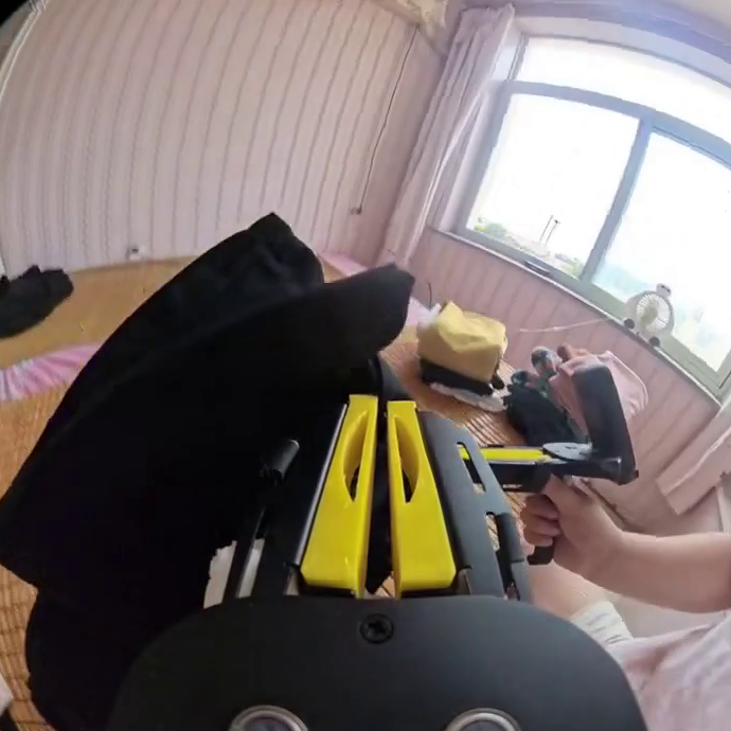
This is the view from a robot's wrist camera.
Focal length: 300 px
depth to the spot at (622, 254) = 1.318 metres
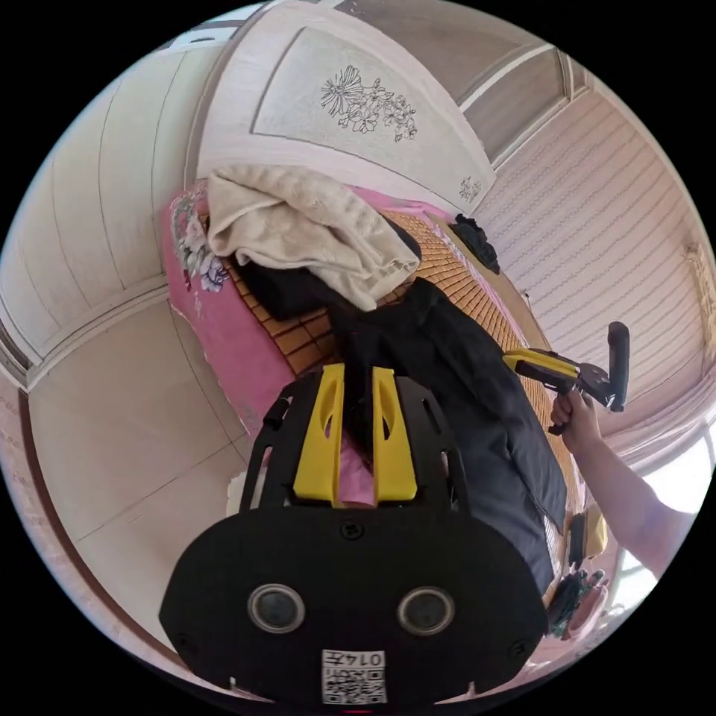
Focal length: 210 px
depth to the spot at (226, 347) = 0.240 metres
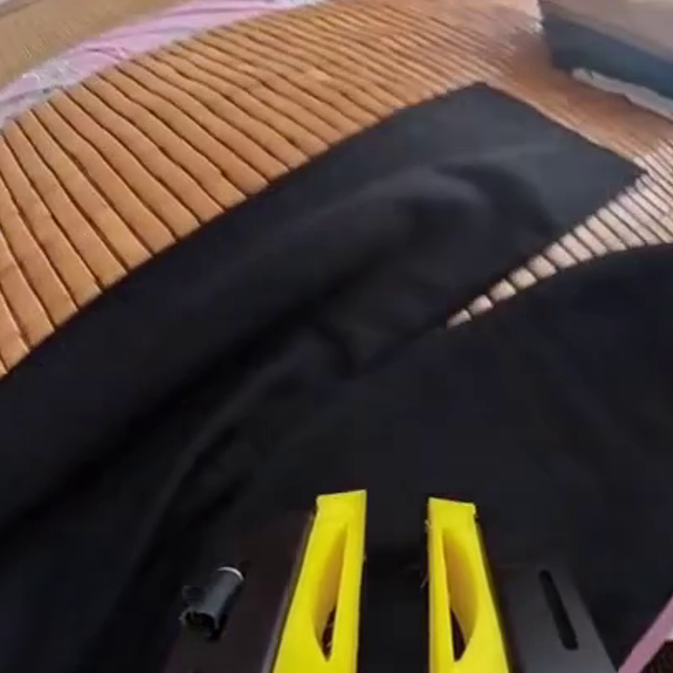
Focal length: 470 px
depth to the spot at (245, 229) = 0.424 metres
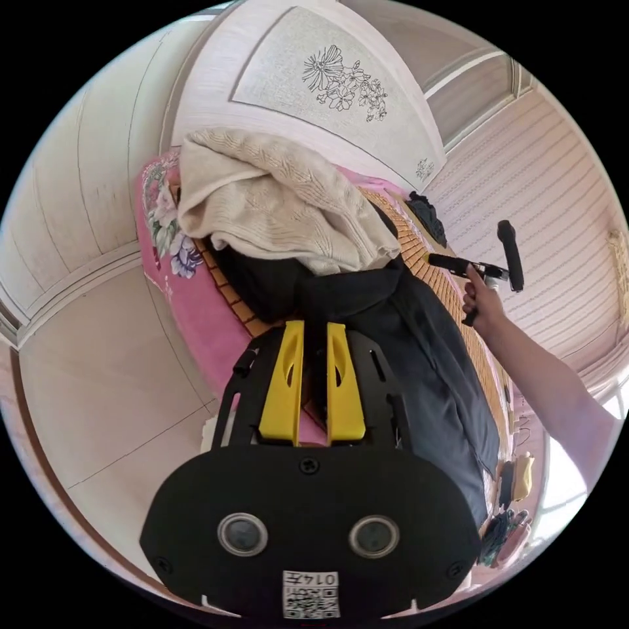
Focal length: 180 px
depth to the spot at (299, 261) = 0.204 metres
